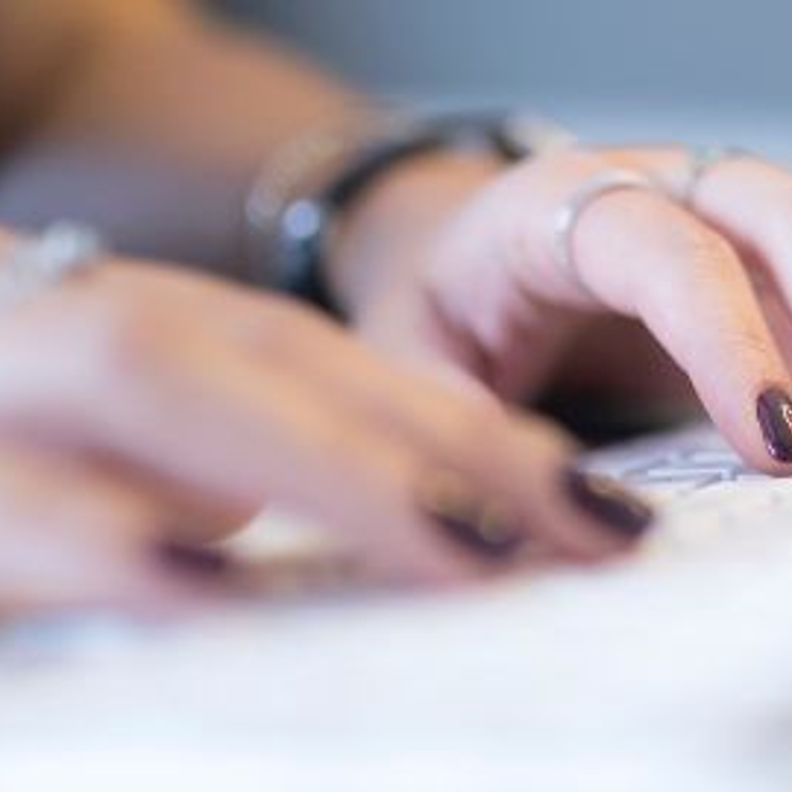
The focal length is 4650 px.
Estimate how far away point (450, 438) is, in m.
0.516
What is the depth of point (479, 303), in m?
0.773
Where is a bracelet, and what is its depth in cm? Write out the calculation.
Pixel: (365, 174)
Edge pixels: (268, 256), (535, 115)
Size in pixels = √((535 - 268)² + (256 - 115)²) = 302 px
True size ≈ 5.7 cm
Distance from the camera = focal length · true size / size in pixels = 4650 · 5.7 / 302 = 87.8 cm
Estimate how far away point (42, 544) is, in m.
0.492
